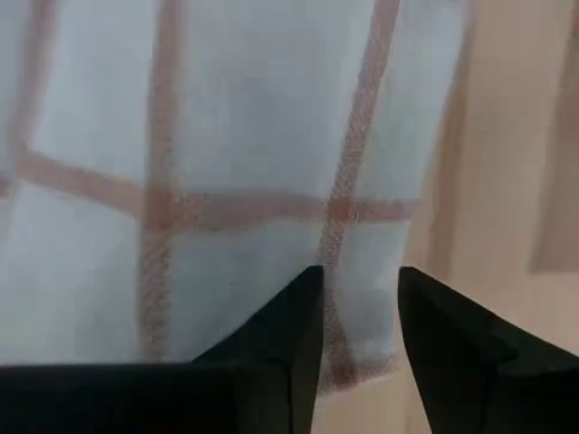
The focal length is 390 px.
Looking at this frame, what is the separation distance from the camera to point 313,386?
81 millimetres

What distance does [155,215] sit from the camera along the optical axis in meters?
0.10

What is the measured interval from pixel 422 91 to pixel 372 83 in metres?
0.02

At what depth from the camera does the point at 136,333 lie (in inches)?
4.15

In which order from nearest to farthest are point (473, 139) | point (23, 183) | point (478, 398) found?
point (478, 398), point (23, 183), point (473, 139)

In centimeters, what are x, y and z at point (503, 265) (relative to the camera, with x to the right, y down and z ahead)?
(8.1, 1.8, 14.0)

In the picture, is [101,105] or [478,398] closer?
[478,398]

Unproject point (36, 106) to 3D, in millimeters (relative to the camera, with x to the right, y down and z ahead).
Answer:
(-56, -24, 92)

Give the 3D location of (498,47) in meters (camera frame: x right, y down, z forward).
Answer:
(0.069, -0.056, 0.122)

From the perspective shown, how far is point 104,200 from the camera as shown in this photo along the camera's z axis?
0.10 m

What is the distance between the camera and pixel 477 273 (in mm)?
137

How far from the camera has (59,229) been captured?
98 millimetres

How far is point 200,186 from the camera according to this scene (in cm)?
10.4

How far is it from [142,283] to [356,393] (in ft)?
0.26

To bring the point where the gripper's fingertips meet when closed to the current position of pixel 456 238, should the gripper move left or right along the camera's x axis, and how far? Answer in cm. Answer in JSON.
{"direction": "right", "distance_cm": 3.7}

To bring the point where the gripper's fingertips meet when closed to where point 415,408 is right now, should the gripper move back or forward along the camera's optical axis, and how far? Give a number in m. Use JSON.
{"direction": "forward", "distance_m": 0.033}

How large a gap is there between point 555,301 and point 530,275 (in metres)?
0.02

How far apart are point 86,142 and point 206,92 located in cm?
3.0

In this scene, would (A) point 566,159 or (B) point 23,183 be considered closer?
(B) point 23,183

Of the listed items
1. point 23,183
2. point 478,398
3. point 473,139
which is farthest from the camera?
point 473,139

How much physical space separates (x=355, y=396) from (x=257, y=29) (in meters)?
0.12

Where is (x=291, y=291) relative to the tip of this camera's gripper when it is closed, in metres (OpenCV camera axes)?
(-0.021, -0.004, -0.020)

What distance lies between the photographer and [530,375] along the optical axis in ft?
0.16

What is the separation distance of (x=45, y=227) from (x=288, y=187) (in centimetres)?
5.9

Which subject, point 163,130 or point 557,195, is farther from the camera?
point 557,195

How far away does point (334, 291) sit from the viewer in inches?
4.68

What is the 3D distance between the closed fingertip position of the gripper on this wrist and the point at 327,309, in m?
0.02
